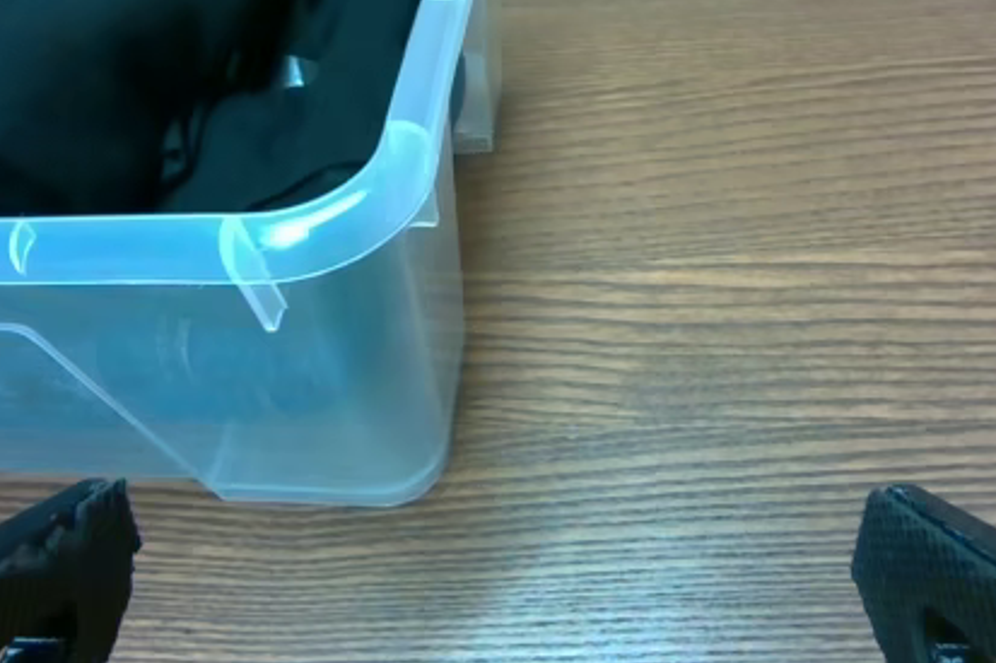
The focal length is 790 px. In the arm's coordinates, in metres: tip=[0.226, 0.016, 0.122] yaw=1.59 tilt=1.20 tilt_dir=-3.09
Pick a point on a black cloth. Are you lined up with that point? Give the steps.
Black cloth: pixel (47, 3)
Spot straight below the gripper: below the image
Gap right in the image ≈ -0.116 m
Gap up in the image ≈ 0.142 m
Image right, in the arm's axes = (cos(yaw), sin(yaw)) = (cos(1.59), sin(1.59)) = (-0.019, 1.000)
Image up, in the arm's axes = (-sin(yaw), cos(yaw)) = (-1.000, -0.019)
Move = gap right × image right + gap up × image up = -0.116 × (-0.019, 1.000) + 0.142 × (-1.000, -0.019) = (-0.140, -0.119) m
Goal = tip + move = (0.226, 0.016) + (-0.140, -0.119) = (0.086, -0.103) m
Distance to move = √((-0.140)² + (-0.119)²) = 0.184 m
Lined up (within 0.02 m)? 0.184 ≥ 0.02, so no
